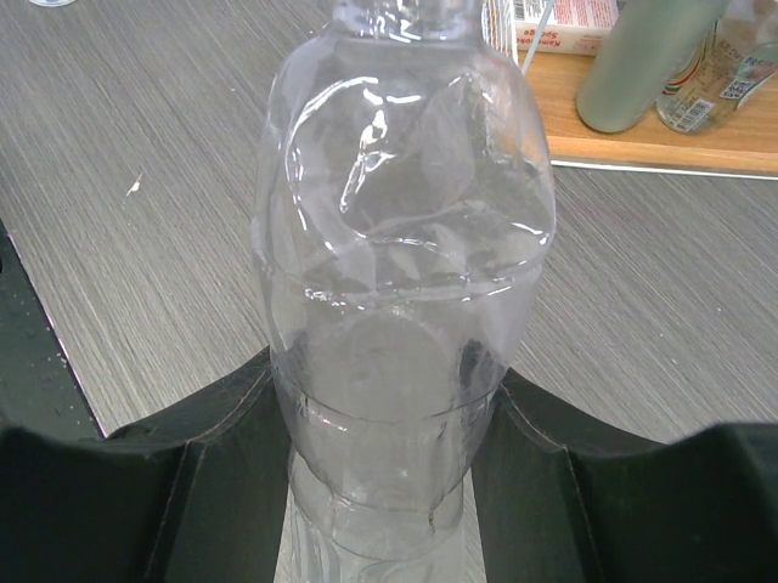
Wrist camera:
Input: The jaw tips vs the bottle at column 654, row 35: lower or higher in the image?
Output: lower
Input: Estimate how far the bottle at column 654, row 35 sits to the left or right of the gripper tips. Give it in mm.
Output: 189 mm to the right
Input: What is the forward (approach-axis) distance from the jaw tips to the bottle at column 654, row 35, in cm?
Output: 27.2 cm
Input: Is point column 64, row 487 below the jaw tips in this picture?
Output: yes
